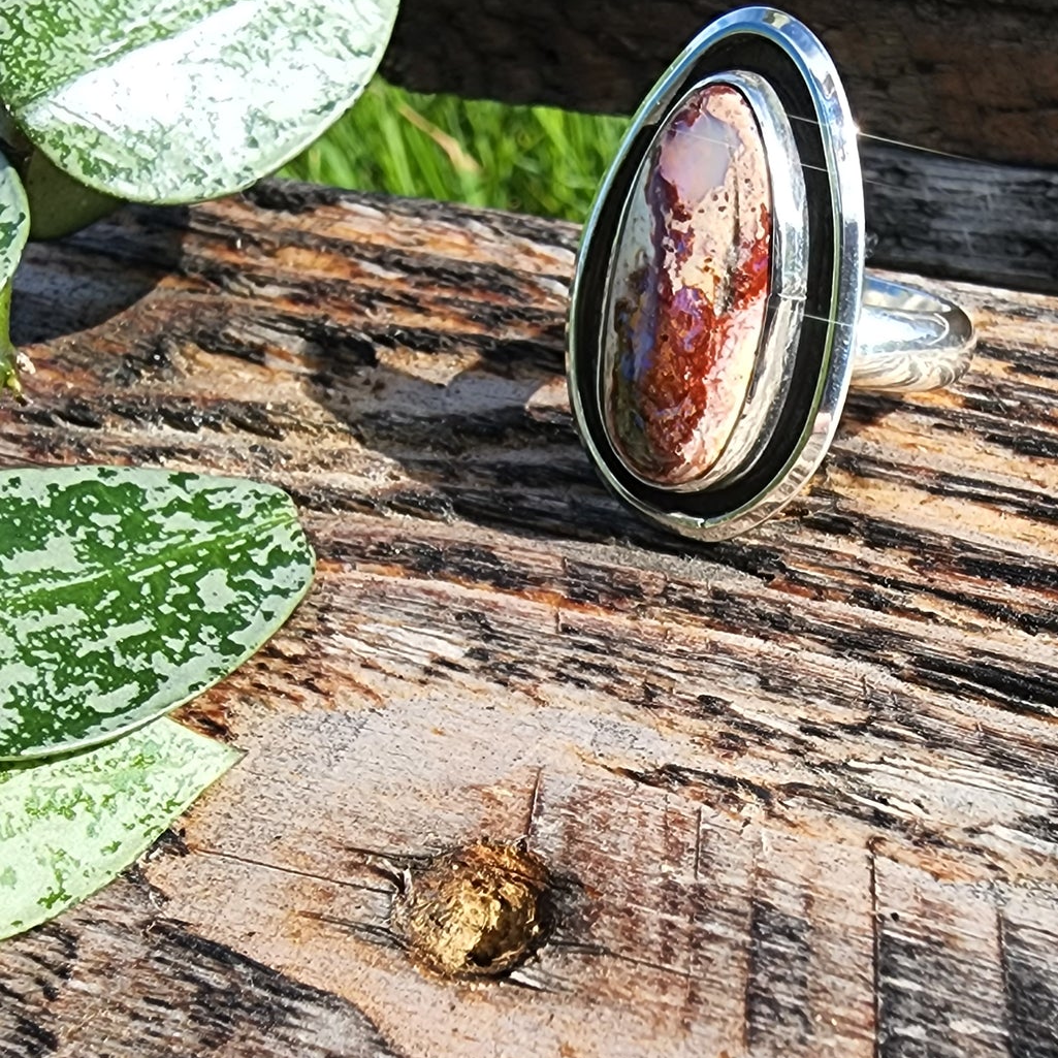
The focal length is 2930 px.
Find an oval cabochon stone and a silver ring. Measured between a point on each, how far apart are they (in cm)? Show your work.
Oval cabochon stone: at (688, 292), depth ≈ 17.2 cm
Silver ring: at (736, 288), depth ≈ 17.2 cm
Gap in the image plane ≈ 0.3 cm
Depth gap = 17.2 − 17.2 = 0.0 cm
Distance = √(gap in the image plane² + depth gap²) = √(0.3² + 0.0²) = 0.3 cm
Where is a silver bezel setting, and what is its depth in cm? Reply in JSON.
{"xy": [800, 265], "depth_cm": 17.2}
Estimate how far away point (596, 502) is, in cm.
17.2
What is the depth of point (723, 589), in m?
0.163
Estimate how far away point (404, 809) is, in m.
0.148
